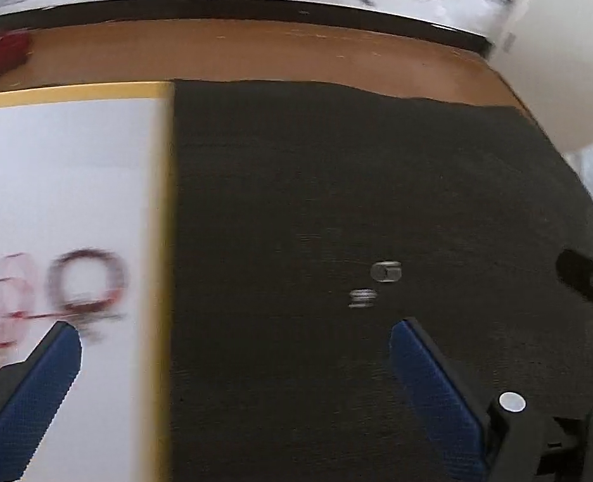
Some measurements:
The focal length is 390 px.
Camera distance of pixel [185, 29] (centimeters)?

132.6

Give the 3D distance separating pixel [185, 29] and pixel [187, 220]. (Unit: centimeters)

131.6

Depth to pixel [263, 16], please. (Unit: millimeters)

1432

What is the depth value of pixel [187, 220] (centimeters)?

34.5

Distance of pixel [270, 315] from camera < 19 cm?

no

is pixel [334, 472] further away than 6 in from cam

yes

